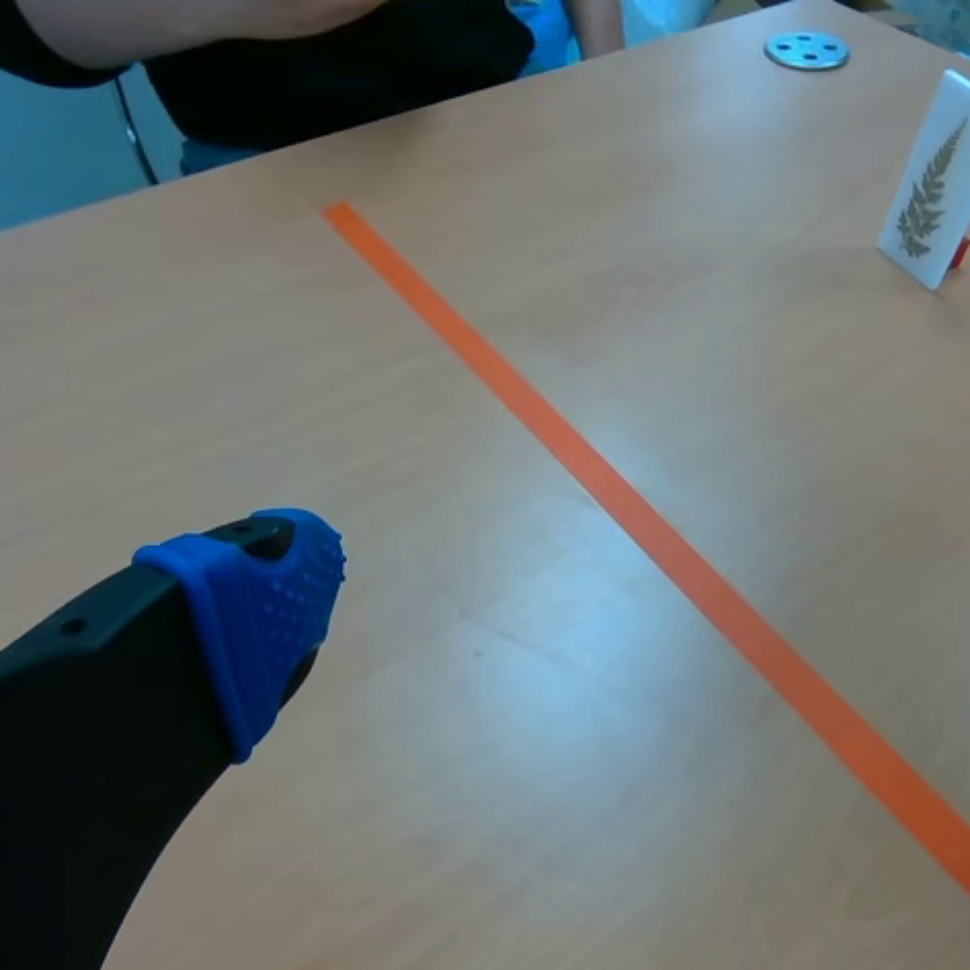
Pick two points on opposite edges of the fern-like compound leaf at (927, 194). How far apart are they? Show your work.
Real span: about 7.3 cm
Opposite edges: (907, 253), (948, 137)
Span in pixels = sqrt((948 - 907)^2 + (253 - 137)^2) = 123 px
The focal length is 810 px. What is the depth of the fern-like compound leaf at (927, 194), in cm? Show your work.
Depth = focal length * real span / span in pixels = 810 * 7.3 / 123 = 48.1 cm
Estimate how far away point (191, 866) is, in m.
0.29
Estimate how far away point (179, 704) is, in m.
0.08
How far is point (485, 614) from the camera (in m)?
0.36
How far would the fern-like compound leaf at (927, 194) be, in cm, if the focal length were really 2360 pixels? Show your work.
Depth = focal length * real span / span in pixels = 2360 * 7.3 / 123 = 140.1 cm
